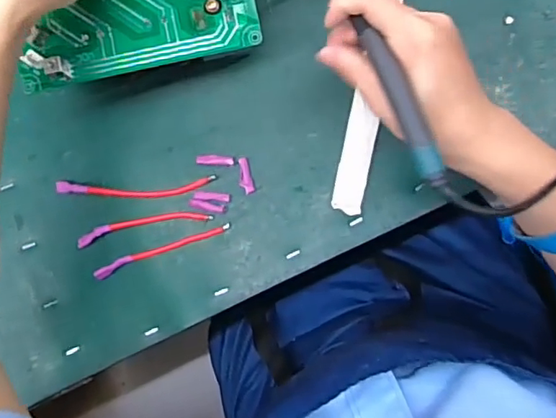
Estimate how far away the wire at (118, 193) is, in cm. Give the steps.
Edge pixels: (55, 186), (215, 180)
Physical size: about 11.4 cm
Size in the image = sqrt((215 - 55)^2 + (186 - 180)^2) = 160 px
Focal length: about 550 px
Distance from the camera = focal length * physical size / size in the image = 550 * 11.4 / 160 = 39.2 cm
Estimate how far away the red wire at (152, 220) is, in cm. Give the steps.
Edge pixels: (76, 245), (211, 215)
Physical size: about 9.8 cm
Size in the image = sqrt((211 - 76)^2 + (245 - 215)^2) = 138 px
Distance from the camera = focal length * physical size / size in the image = 550 * 9.8 / 138 = 39.1 cm
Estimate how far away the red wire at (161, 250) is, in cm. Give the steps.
Edge pixels: (93, 276), (229, 223)
Physical size: about 10.3 cm
Size in the image = sqrt((229 - 93)^2 + (276 - 223)^2) = 146 px
Distance from the camera = focal length * physical size / size in the image = 550 * 10.3 / 146 = 38.8 cm
